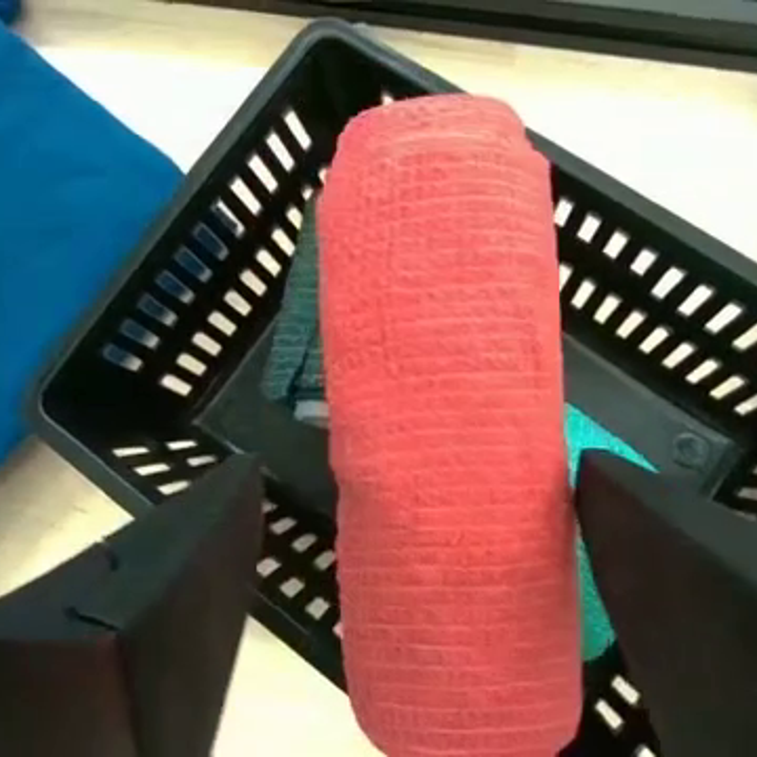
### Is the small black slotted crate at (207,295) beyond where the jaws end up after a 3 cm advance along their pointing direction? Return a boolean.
true

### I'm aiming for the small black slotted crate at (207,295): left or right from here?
left

